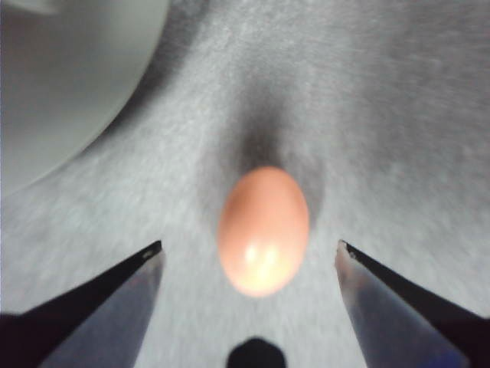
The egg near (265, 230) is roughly 43 millimetres across.
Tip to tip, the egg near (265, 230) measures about 61 millimetres.
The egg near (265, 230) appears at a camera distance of 150 millimetres.
